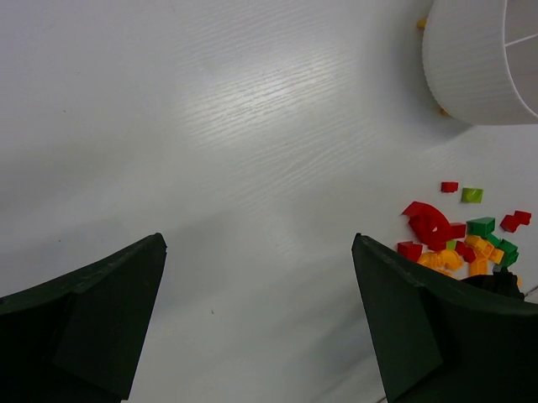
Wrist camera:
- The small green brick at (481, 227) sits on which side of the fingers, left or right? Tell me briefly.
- Right, I think.
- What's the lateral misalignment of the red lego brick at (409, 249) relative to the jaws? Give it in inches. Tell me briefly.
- Looks like 5.9 in right.
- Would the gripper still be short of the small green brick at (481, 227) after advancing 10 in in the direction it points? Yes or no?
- No.
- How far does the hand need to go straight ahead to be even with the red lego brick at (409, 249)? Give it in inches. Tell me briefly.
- Something like 3.8 in.
